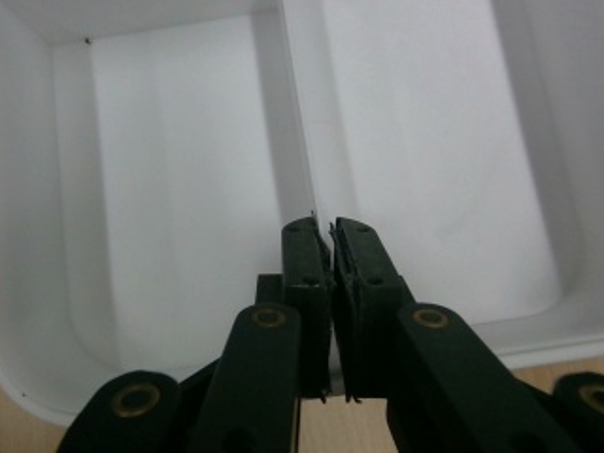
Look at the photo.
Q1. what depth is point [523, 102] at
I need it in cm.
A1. Approx. 20 centimetres

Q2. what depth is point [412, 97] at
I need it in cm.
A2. Approx. 20 centimetres

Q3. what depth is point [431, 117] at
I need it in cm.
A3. Approx. 20 centimetres

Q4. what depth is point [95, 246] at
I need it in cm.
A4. Approx. 19 centimetres

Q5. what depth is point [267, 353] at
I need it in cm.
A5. Approx. 6 centimetres

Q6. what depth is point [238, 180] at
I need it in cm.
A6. Approx. 20 centimetres

